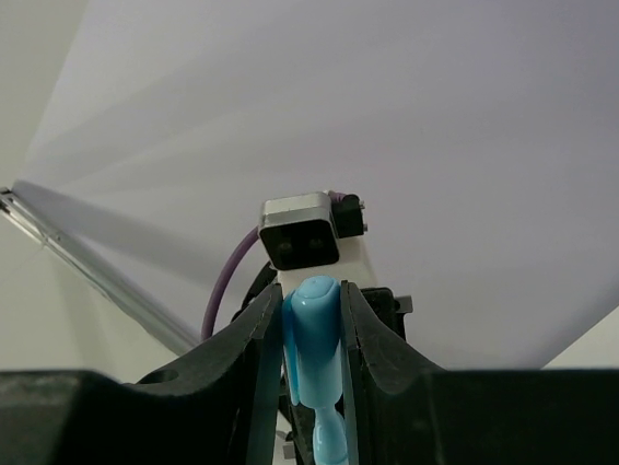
Query: Check whether the distance from the camera to the matching light blue cap at (317, 338) exceeds 32 cm. Yes or no?
Result: no
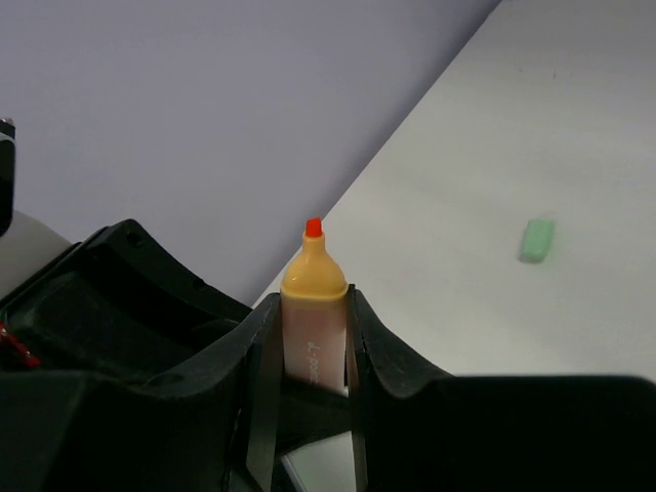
Query: Check whether the distance from the camera to the uncapped orange highlighter at (314, 277) exceeds 33 cm. Yes or no?
Result: no
